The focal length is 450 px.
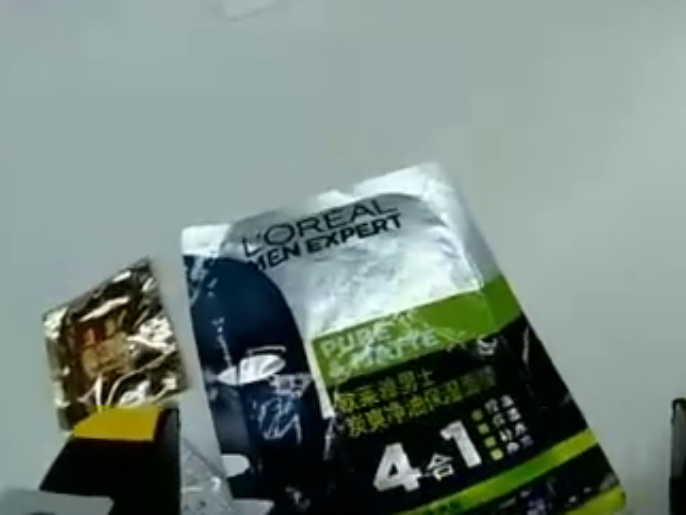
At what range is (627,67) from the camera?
9.05 inches

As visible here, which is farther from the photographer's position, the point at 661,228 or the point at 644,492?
the point at 661,228

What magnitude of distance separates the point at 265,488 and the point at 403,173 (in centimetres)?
14.2

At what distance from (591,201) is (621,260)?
0.033m

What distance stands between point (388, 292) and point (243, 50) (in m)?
0.203

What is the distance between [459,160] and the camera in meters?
0.200

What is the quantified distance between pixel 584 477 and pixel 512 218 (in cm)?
10.9

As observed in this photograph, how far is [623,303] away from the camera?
0.151 metres

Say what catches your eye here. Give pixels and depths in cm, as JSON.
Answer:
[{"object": "round white table", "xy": [586, 77], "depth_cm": 22.6}, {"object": "small gold sachet", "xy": [116, 343], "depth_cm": 16.8}]

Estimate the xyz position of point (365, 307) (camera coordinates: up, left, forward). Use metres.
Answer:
(-0.018, -0.008, 0.164)

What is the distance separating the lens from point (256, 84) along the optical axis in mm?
250

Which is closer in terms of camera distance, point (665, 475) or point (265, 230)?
point (665, 475)

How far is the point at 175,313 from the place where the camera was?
0.173 m

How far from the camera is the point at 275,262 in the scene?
0.587 ft

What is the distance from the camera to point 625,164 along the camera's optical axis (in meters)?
0.187

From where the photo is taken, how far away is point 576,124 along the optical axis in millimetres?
205

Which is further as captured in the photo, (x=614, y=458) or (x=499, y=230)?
(x=499, y=230)

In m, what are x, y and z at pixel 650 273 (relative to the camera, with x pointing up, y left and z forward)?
(-0.010, -0.126, 0.155)
